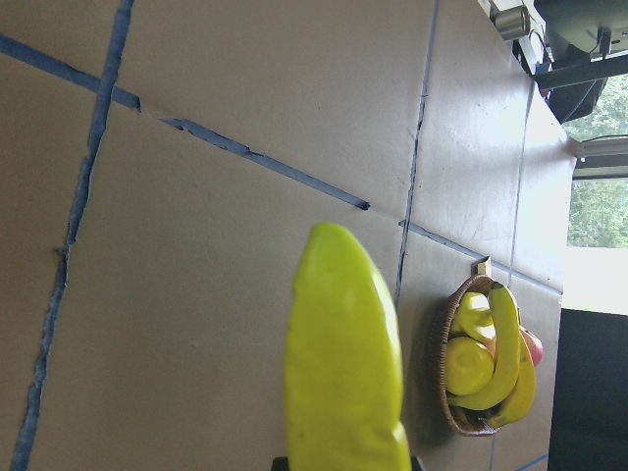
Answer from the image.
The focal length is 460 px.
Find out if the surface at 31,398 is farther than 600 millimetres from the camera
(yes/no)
No

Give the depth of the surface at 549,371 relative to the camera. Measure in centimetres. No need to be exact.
110 centimetres

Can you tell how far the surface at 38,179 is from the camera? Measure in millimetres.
273 millimetres

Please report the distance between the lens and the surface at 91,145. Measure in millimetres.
295 millimetres

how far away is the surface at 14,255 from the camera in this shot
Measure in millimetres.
264 millimetres

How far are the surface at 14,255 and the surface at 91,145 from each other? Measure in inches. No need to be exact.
3 inches

